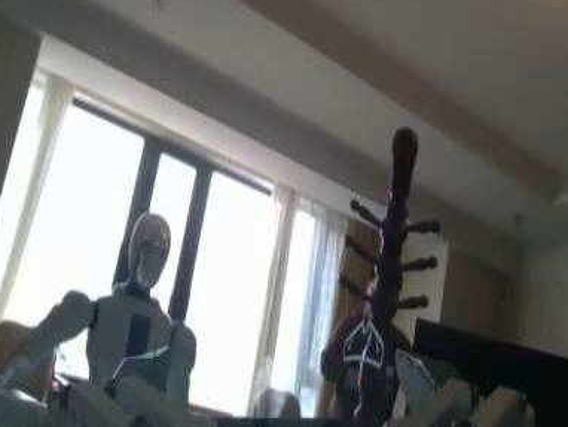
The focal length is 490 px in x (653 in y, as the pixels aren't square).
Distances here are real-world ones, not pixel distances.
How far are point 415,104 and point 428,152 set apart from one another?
0.613 metres

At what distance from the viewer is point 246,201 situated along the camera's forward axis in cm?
527.1

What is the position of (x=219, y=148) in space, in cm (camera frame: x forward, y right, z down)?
(423.0, -57.3, -43.4)

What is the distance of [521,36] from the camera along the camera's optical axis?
105.85 inches

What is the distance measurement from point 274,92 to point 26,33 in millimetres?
1752

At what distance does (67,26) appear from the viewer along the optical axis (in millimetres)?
3138

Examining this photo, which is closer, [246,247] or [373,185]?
[373,185]

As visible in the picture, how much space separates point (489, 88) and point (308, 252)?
2626 millimetres

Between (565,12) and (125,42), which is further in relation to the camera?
(125,42)

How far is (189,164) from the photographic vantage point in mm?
4969

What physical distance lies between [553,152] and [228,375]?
3.306 meters

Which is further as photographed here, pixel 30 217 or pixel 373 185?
pixel 373 185

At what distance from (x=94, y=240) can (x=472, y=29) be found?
11.083ft

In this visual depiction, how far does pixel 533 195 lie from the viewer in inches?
160.40

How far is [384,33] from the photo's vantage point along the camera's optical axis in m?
2.955

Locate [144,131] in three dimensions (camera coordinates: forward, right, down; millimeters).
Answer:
(4708, -1377, -609)

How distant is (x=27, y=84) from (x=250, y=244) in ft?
8.736

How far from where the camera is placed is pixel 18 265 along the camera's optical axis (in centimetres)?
382.0

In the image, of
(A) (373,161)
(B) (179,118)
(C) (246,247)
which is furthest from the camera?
(C) (246,247)

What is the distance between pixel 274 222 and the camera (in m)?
5.240

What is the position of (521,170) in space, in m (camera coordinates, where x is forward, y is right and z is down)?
(3.893, 1.865, -0.258)

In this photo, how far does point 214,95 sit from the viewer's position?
366.8 centimetres

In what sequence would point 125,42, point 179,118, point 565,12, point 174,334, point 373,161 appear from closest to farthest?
point 174,334
point 565,12
point 125,42
point 179,118
point 373,161
